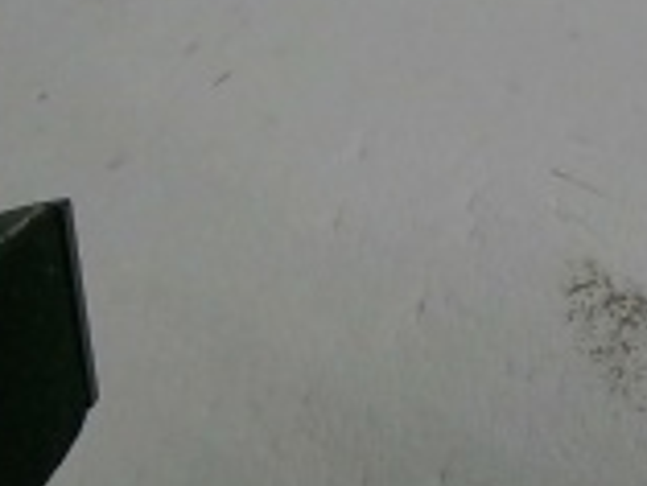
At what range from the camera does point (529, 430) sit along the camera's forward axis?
0.513 ft

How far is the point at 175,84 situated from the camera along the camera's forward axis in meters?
0.219

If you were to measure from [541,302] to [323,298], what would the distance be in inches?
1.68

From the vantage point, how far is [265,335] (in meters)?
0.176

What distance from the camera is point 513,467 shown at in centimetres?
15.3

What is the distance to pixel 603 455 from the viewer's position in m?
0.152

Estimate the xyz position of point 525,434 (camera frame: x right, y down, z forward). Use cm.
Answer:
(3.6, 3.4, 15.6)

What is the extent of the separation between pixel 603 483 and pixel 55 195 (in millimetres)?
130

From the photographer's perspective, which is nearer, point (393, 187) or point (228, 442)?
point (228, 442)

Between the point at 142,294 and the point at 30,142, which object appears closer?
the point at 142,294

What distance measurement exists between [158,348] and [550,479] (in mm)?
78

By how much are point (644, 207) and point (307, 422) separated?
0.080m

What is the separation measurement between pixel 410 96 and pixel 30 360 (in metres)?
0.136

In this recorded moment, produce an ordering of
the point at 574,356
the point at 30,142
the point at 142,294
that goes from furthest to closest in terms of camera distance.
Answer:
the point at 30,142 > the point at 142,294 > the point at 574,356

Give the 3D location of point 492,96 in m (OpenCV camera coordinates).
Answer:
(0.039, -0.034, 0.201)

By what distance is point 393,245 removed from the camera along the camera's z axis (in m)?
0.183

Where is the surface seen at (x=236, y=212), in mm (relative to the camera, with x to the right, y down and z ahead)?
(-18, -7, 194)

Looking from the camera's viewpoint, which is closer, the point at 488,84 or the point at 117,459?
the point at 117,459

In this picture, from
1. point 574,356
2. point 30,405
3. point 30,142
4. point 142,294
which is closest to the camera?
point 30,405

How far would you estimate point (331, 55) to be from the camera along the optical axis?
0.217 m

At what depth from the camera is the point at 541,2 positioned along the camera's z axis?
217 millimetres

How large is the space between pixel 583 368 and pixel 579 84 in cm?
7.1

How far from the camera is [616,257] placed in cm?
17.3
